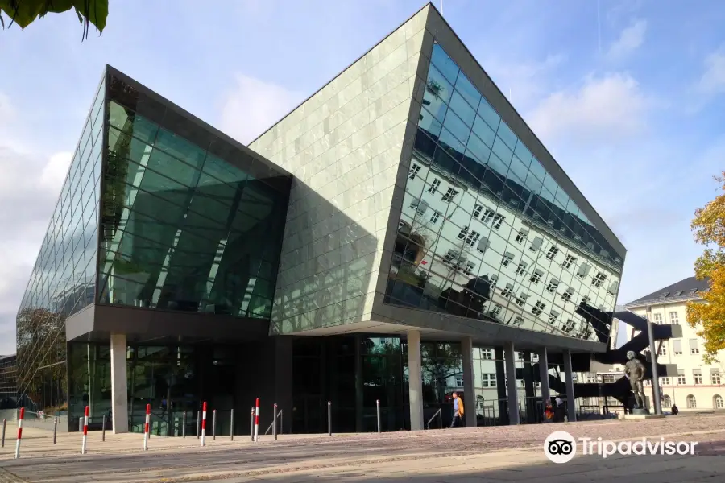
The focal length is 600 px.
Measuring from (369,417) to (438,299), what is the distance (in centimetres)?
671

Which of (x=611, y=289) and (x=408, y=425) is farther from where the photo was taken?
(x=611, y=289)

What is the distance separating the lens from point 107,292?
22.1m

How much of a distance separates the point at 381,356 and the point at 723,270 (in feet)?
51.3

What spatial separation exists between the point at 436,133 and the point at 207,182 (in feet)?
30.6

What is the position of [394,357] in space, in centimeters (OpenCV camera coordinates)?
(150, 548, 2814)

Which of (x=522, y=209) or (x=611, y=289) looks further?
(x=611, y=289)

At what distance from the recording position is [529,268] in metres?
31.6

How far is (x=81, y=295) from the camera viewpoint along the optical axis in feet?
79.9

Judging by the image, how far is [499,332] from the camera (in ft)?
98.5

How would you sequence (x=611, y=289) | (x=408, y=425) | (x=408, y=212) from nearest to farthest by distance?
(x=408, y=212) < (x=408, y=425) < (x=611, y=289)

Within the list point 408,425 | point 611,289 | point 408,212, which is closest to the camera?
point 408,212

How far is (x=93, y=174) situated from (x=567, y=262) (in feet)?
85.9

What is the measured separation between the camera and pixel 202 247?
24.8m

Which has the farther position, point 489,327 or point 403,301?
point 489,327

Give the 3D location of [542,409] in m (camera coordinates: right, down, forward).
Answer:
(11.57, 10.79, 38.41)

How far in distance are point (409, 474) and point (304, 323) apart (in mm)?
19205

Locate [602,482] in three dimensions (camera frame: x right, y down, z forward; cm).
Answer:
(245, 246, 611)

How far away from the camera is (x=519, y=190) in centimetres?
2981

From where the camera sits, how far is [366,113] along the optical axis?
23562mm

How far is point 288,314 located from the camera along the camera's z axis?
2714cm

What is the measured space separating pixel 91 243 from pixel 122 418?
6915mm

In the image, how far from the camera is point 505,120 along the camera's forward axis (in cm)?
2730
